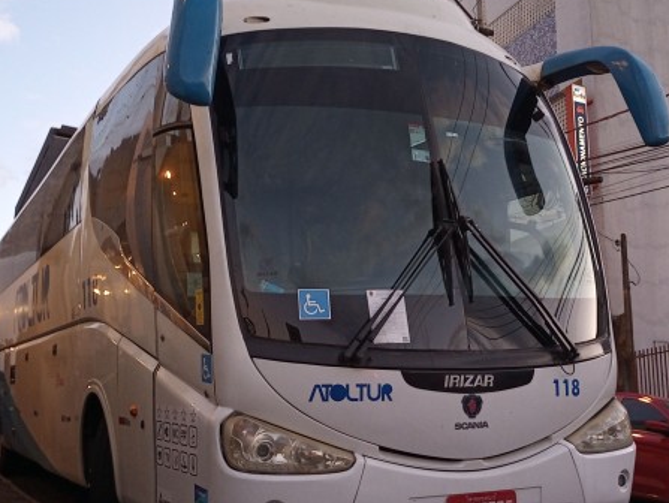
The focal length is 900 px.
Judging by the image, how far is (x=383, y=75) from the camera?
16.9ft

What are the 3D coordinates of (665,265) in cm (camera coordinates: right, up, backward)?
(847, -37, -2311)

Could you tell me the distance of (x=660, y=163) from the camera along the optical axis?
23916 millimetres

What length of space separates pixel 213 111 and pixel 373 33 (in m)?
1.12

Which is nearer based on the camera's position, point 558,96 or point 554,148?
point 554,148

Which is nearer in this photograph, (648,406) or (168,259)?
(168,259)

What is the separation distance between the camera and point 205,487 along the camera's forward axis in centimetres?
426

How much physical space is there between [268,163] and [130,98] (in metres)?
2.21

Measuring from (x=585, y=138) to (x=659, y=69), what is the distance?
4.14 meters

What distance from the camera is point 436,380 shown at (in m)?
4.40

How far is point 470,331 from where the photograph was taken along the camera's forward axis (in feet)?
15.1

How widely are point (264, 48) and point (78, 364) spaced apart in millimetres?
3143

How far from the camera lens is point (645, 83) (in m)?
5.52

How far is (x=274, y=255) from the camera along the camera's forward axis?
451 cm

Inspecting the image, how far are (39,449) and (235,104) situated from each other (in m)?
4.96

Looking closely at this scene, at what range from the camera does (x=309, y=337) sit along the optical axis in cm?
434

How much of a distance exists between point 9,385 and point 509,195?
282 inches

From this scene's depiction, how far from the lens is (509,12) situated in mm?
26289

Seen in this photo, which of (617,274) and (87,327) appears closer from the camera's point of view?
(87,327)

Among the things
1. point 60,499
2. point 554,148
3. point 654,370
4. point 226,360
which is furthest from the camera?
point 654,370

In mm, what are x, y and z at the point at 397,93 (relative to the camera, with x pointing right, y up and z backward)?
(355, 892, -5094)

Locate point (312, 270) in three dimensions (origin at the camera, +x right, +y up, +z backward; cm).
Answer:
(-11, -9, -449)

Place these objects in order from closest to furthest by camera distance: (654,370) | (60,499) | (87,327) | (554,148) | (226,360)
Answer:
(226,360), (554,148), (87,327), (60,499), (654,370)
